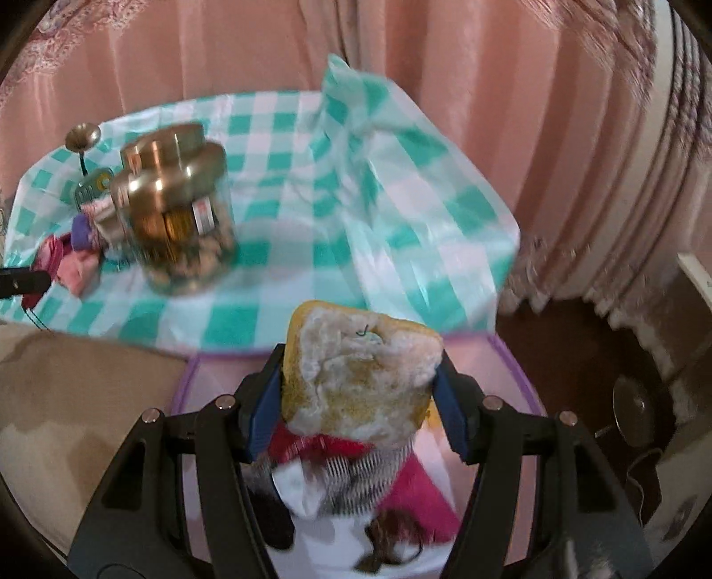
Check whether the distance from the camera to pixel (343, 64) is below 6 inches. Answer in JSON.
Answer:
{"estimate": false}
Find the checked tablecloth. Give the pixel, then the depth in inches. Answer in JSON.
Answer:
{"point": [285, 134], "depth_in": 22}
